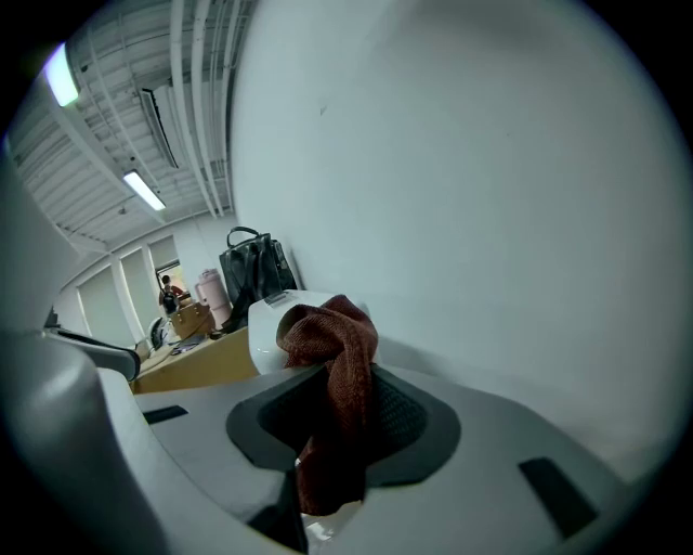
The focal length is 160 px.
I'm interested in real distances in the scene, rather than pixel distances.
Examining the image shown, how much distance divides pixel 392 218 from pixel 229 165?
2808mm

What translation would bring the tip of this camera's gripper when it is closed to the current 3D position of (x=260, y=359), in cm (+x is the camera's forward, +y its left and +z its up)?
(1.2, 6.4, -1.2)

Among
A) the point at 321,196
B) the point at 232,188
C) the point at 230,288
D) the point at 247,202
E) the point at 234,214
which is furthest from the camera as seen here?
the point at 234,214

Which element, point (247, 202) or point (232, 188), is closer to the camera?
point (247, 202)

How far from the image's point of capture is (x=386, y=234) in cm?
23.8

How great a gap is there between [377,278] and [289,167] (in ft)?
1.344

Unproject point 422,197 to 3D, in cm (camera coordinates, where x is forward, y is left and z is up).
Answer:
(17.2, -9.0, 9.8)

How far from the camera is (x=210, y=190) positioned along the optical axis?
2151 millimetres

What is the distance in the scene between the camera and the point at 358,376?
8.5 centimetres

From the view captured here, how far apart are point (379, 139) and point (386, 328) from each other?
0.320m

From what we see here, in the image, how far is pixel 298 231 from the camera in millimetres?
507

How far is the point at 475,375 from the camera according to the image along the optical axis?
17.9 cm

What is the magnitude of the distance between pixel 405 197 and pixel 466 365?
0.249 meters

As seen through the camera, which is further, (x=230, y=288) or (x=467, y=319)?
(x=230, y=288)

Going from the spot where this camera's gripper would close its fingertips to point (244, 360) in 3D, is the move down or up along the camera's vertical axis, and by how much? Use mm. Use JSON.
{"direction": "down", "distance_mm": 215}

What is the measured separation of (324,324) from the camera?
10.6 cm

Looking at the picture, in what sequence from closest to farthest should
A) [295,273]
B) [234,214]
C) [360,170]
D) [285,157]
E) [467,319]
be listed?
[467,319] → [360,170] → [285,157] → [295,273] → [234,214]

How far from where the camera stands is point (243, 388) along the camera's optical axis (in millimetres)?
62

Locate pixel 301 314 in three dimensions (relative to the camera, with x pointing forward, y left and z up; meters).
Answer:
(0.113, 0.032, -0.025)

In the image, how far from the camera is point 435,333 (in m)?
0.222

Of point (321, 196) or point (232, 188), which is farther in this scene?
point (232, 188)

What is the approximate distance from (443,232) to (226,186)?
3.344 metres

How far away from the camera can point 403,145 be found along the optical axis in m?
0.160

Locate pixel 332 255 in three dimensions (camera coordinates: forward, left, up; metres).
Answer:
(0.382, 0.032, 0.059)

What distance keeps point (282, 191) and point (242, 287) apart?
366 millimetres

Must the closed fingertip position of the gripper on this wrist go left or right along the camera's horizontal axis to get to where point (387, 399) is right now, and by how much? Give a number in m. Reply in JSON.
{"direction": "right", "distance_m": 0.029}

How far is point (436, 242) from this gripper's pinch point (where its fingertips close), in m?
0.169
